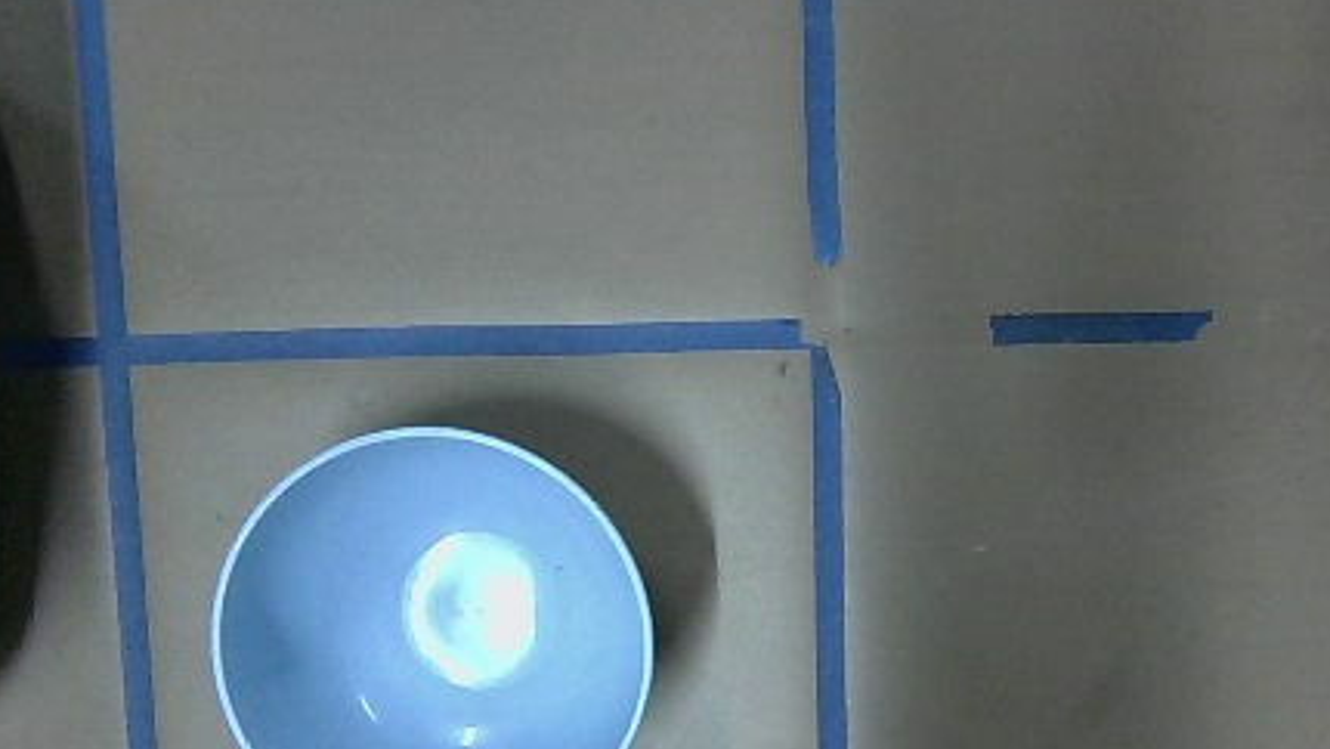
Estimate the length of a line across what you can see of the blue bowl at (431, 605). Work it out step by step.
Actual span ≈ 13.8 cm
Opposite edges: (214, 643), (651, 643)
Span in pixels = 651 - 214 = 437 px
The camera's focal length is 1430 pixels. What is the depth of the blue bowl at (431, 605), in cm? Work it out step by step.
Depth = focal length · actual span / span in pixels = 1430 · 13.8 / 437 = 45.2 cm
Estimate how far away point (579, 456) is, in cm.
48.9
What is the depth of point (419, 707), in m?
0.50
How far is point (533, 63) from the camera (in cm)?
47.3
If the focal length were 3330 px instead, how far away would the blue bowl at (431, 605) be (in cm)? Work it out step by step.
Depth = focal length · actual span / span in pixels = 3330 · 13.8 / 437 = 105.2 cm
